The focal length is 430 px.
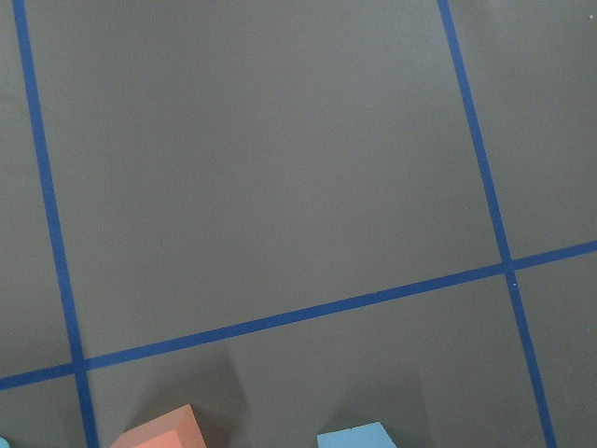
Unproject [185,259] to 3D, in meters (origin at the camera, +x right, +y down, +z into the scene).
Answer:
(-0.102, 0.030, 0.391)

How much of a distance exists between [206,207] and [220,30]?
17.0cm

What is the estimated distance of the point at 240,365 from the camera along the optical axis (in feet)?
1.27

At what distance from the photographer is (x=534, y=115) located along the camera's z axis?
0.43m

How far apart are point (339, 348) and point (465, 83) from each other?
0.28 m

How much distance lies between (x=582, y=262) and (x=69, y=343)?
19.11 inches

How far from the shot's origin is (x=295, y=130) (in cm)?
40.9

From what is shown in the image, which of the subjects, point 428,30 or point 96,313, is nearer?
point 96,313

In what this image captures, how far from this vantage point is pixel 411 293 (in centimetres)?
40.7

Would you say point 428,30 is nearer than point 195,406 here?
No

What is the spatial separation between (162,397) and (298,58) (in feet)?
1.10

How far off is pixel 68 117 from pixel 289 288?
0.25 meters

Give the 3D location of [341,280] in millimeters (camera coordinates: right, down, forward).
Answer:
(40, 51, 402)

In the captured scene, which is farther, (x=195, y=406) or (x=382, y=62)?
(x=382, y=62)

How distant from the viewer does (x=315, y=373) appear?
39.3 centimetres

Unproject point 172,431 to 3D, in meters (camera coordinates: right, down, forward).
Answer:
(-0.094, 0.153, 0.322)

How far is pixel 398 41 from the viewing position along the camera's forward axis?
42.5cm

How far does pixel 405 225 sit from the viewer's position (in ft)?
1.35

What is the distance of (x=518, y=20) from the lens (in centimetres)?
43.8

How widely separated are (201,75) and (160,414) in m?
0.31

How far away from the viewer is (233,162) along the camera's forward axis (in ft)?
1.32
